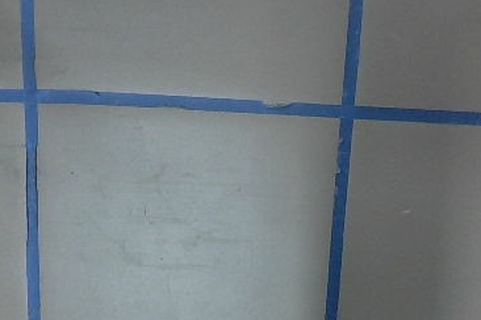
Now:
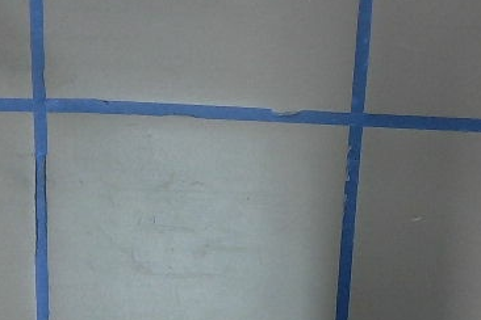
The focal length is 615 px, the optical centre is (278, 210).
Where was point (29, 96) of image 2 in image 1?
[20, 87]
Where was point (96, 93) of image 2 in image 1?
[87, 84]
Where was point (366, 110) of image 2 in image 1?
[356, 103]
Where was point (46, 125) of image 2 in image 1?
[37, 116]
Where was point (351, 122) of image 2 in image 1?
[342, 114]
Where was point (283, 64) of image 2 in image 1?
[274, 56]
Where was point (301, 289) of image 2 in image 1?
[292, 280]
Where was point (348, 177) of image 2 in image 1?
[339, 169]
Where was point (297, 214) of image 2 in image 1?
[288, 206]
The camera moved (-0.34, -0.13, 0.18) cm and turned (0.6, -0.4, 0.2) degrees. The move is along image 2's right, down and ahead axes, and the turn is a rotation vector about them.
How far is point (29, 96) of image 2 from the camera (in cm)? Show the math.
Match in image 1: (20, 87)
Lens distortion: small
Without the rotation = (20, 87) rotated by (-0.6, 0.4, -0.2) degrees = (25, 95)
Shift in x = 25 − 29 = -4 px, too small to triangulate
Estimated depth ≈ 46.4 cm
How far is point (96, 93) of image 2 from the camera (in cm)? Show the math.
Match in image 1: (87, 84)
Lens distortion: small
Without the rotation = (87, 84) rotated by (-0.6, 0.4, -0.2) degrees = (92, 92)
Shift in x = 92 − 96 = -4 px, too small to triangulate
Estimated depth ≈ 46.2 cm
